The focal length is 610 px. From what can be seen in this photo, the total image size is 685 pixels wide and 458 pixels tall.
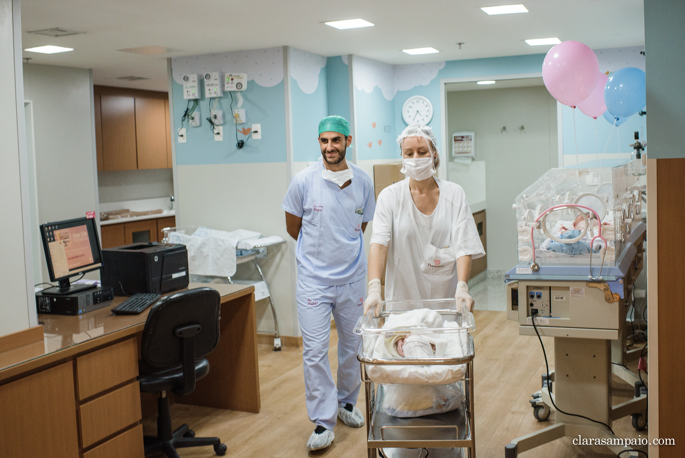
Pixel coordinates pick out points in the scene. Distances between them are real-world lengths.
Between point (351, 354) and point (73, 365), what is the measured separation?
4.50 feet

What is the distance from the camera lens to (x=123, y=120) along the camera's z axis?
6.80 metres

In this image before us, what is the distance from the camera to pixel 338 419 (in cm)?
333

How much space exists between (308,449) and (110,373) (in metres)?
1.02

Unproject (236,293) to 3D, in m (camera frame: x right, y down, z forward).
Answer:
(-0.57, 0.35, 3.29)

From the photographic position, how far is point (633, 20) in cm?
420

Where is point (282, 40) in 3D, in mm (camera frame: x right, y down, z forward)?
(-438, -1366, 4434)

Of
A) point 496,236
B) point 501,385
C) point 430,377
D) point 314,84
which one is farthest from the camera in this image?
point 496,236

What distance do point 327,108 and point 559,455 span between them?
338cm

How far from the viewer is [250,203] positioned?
4898 mm

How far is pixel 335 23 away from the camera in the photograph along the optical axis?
3.97 metres

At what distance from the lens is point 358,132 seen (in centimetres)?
534

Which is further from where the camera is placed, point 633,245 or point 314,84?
point 314,84

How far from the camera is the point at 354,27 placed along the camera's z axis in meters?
4.11

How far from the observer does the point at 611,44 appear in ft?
16.9

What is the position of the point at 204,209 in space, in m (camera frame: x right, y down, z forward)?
(-1.14, -0.16, 5.08)

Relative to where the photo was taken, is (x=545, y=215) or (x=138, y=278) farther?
(x=138, y=278)

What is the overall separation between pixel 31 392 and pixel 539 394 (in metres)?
2.45

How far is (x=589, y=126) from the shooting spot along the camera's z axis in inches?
213

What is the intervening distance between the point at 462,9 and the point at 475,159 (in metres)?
3.75

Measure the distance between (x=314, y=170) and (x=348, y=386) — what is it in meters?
1.16

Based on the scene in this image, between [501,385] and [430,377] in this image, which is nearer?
[430,377]

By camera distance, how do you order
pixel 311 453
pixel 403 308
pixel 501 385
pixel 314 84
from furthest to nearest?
pixel 314 84 > pixel 501 385 > pixel 311 453 > pixel 403 308
